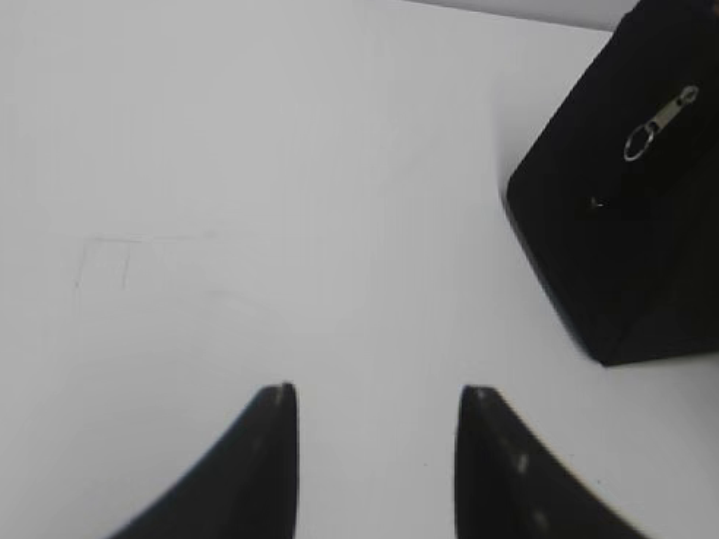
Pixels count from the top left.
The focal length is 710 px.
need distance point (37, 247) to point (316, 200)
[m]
About 0.180 meters.
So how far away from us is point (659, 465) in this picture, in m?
About 0.404 meters.
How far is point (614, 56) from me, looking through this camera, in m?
About 0.390 meters.
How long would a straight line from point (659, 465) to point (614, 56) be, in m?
About 0.228 meters.
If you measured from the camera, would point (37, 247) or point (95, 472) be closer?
Point (95, 472).
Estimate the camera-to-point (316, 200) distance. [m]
About 0.502 meters.
